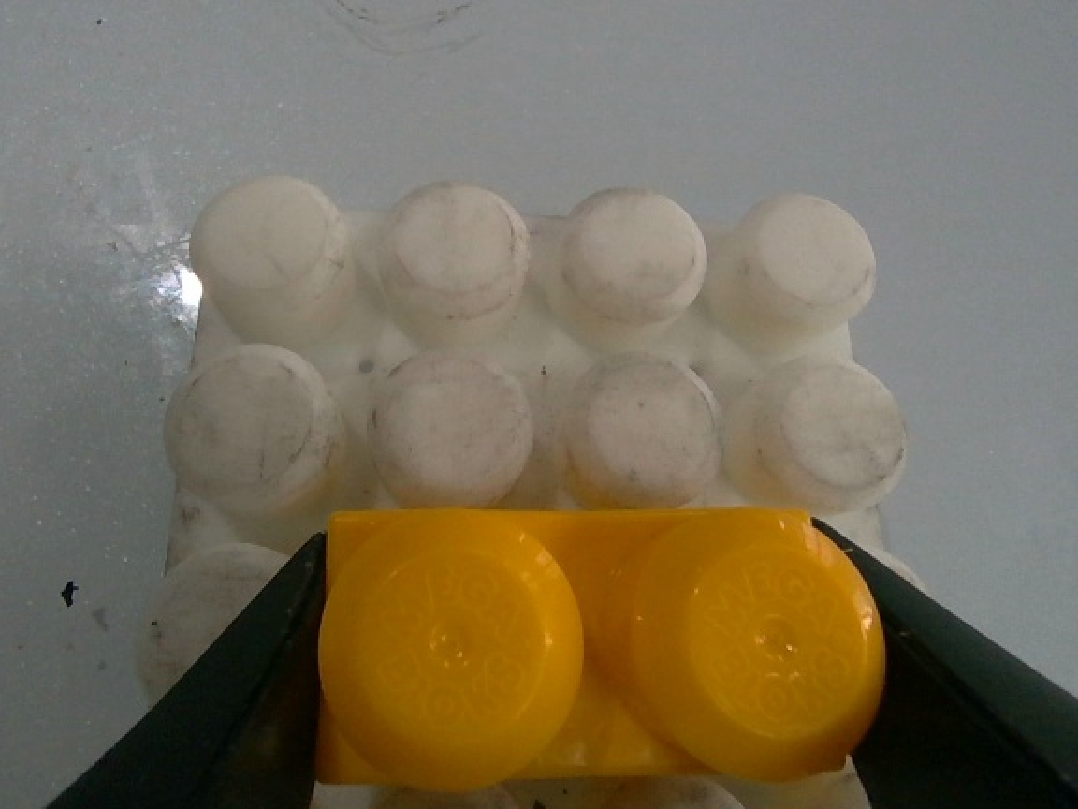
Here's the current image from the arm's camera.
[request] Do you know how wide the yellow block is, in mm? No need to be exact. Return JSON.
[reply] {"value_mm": 28}
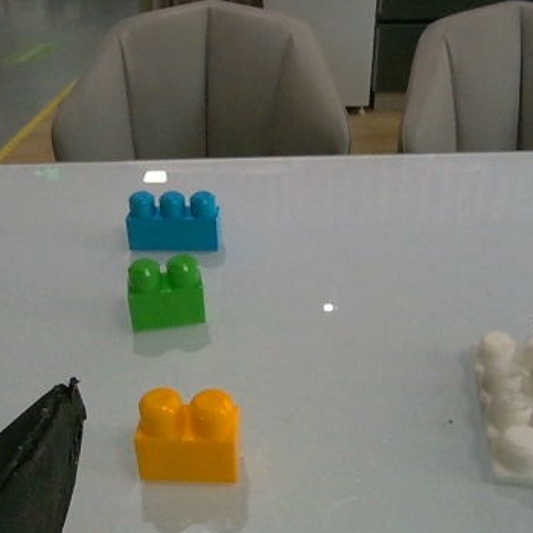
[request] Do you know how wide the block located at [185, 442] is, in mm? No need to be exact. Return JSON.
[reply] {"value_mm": 62}
